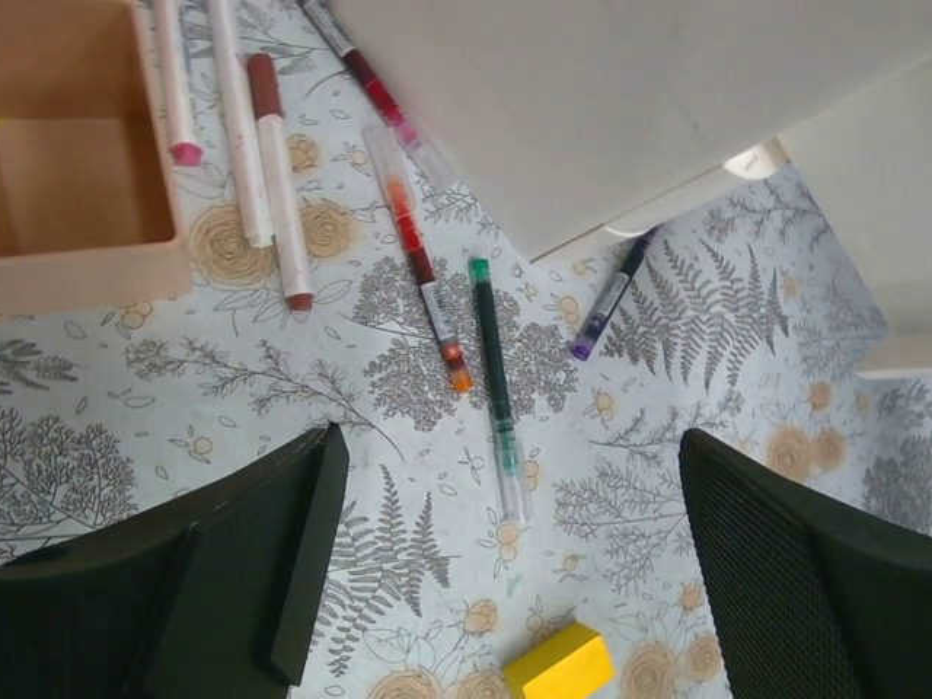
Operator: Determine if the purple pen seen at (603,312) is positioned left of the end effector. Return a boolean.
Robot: False
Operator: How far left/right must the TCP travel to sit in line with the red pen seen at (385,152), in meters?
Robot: Maybe 0.066 m left.
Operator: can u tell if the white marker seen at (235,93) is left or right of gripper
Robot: It's left for the white marker seen at (235,93).
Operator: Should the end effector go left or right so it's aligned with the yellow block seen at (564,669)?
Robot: Confirmed: right.
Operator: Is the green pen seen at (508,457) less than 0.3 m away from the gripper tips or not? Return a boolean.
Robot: True
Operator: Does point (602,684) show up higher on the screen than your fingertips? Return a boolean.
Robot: False.
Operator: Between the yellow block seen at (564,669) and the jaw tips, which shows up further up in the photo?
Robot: In the photo, the jaw tips appear further up.
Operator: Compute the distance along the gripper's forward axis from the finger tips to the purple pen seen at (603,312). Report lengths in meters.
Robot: 0.172 m along the approach axis.
